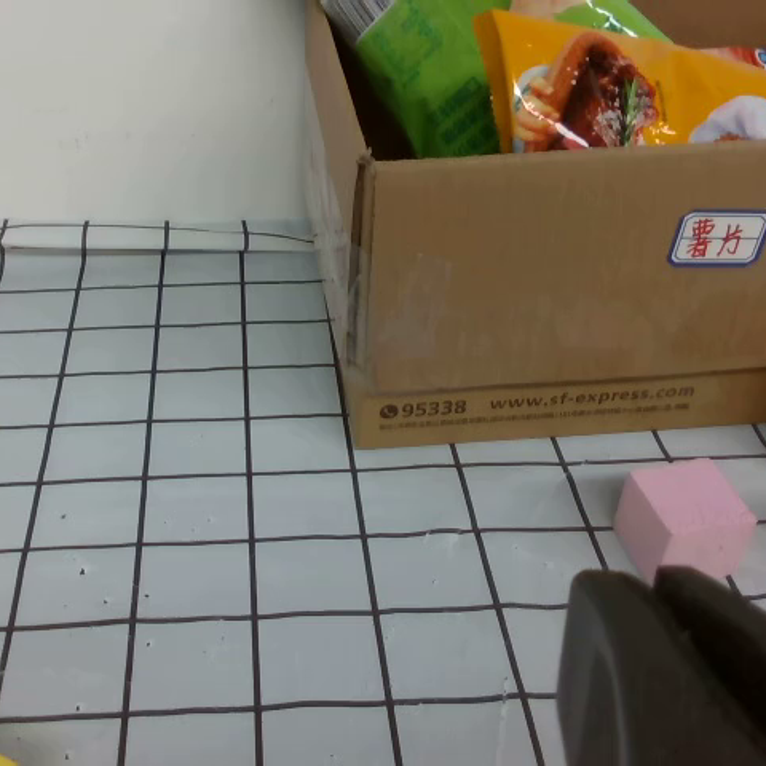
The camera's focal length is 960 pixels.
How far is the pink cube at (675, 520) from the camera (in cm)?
37.9
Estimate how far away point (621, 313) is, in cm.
41.2
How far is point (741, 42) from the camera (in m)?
0.574
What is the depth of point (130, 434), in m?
0.483
